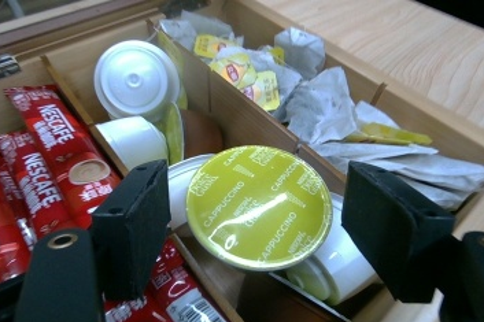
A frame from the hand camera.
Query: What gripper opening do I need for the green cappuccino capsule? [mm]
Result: Best guess: 51 mm.
